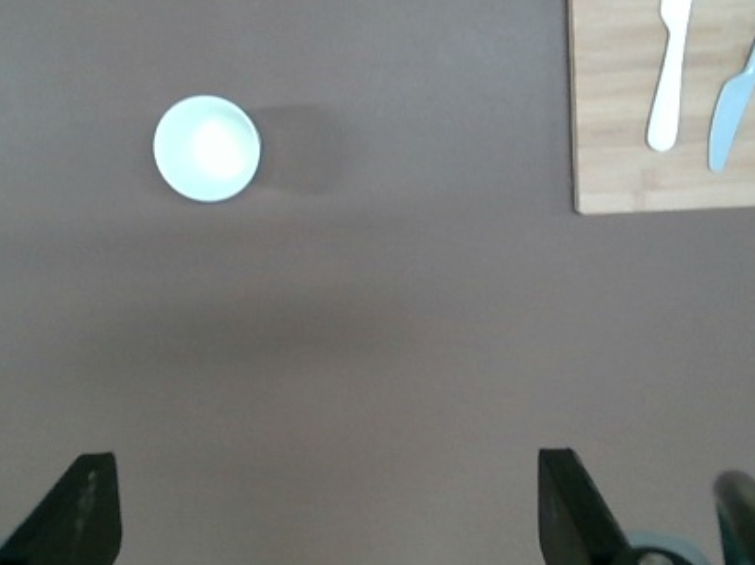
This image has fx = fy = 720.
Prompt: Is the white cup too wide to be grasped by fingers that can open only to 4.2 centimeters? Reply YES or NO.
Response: YES

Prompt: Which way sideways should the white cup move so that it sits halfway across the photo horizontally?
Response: right

